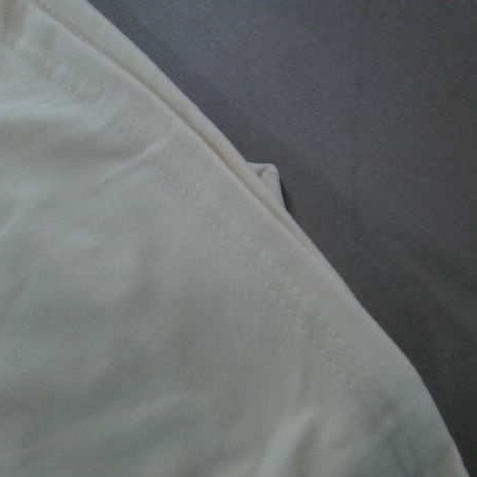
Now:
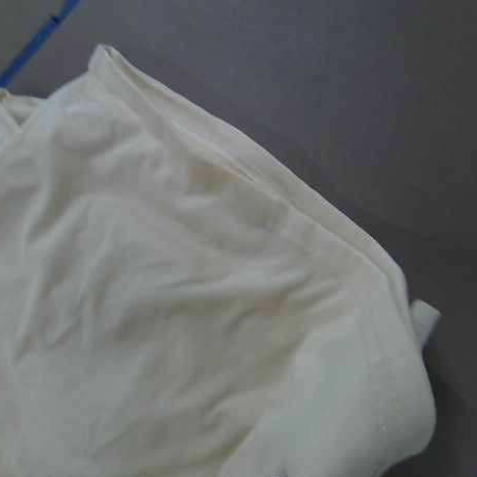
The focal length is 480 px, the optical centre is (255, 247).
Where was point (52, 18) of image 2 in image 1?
out of view
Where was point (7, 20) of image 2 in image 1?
out of view
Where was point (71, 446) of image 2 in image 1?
out of view
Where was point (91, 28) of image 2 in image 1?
out of view
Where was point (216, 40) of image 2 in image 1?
out of view
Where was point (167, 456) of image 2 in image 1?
out of view
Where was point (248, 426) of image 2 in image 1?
out of view
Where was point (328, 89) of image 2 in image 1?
out of view
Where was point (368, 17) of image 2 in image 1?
out of view
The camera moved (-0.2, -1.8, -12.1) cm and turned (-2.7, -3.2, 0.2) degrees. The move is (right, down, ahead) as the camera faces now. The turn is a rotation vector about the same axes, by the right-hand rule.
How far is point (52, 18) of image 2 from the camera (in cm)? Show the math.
Same point in image 1: out of view, so can't triangulate
Depth ≈ 34.8 cm
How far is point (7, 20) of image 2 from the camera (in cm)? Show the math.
Same point in image 1: out of view, so can't triangulate
Depth ≈ 36.0 cm
